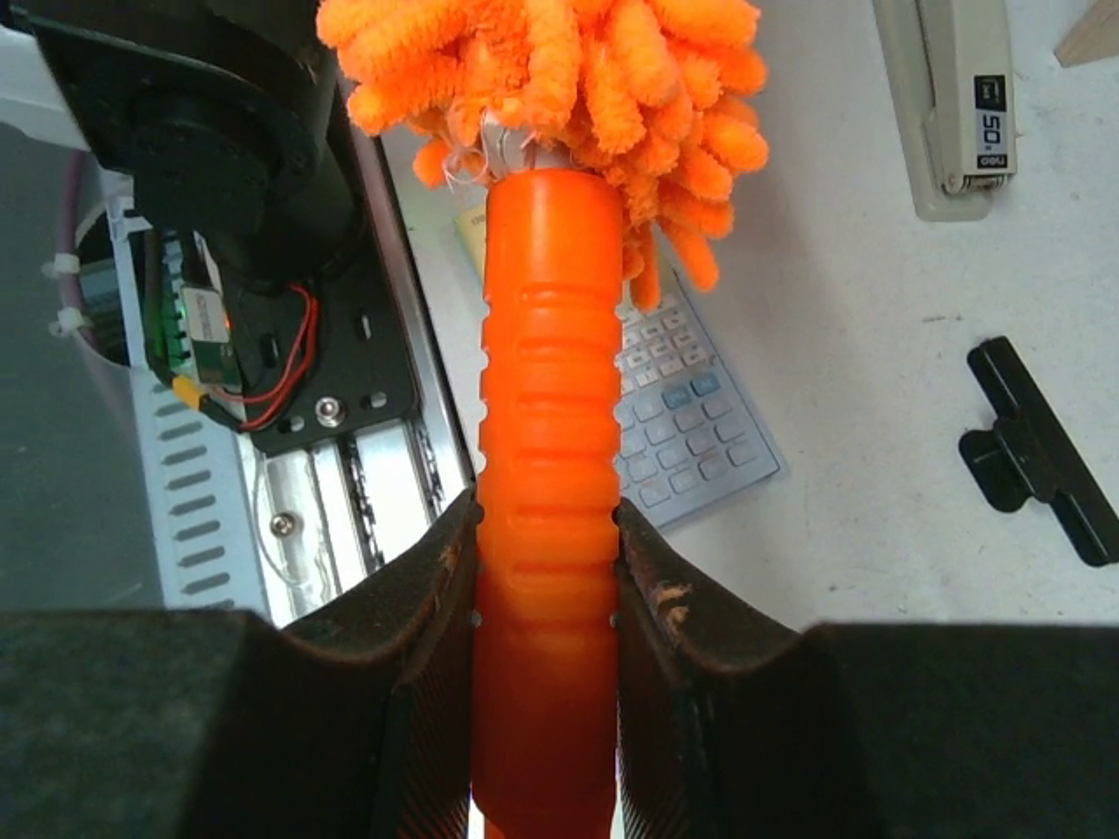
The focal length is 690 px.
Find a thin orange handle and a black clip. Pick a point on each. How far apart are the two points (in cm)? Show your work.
Thin orange handle: pixel (546, 647), depth ≈ 10.8 cm
Black clip: pixel (1023, 458), depth ≈ 27.1 cm
Offset across the image ≈ 18.7 cm
Depth offset = 27.1 - 10.8 = 16.3 cm
Distance = sqrt(offset across the image^2 + depth offset^2) = sqrt(18.7^2 + 16.3^2) = 24.8 cm
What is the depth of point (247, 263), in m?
0.280
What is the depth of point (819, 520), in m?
0.283
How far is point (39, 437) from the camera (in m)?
0.293
